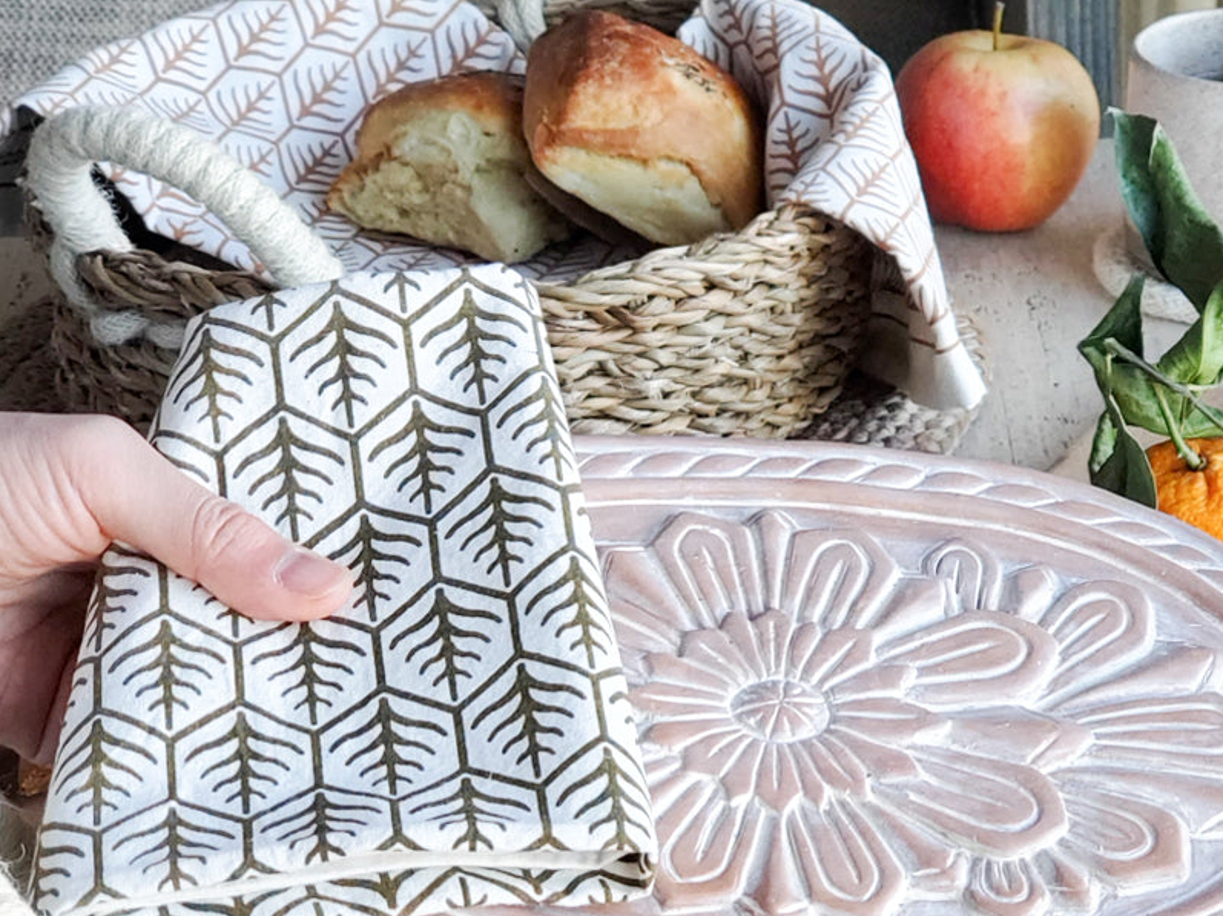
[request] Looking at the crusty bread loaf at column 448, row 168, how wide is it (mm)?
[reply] Just about 75 millimetres.
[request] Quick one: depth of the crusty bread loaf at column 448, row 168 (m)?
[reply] It's about 1.128 metres away.
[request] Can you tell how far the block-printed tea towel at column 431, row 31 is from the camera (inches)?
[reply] Maybe 48.1 inches.
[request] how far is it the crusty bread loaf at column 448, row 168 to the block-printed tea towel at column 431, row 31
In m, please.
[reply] Roughly 0.114 metres in a straight line.
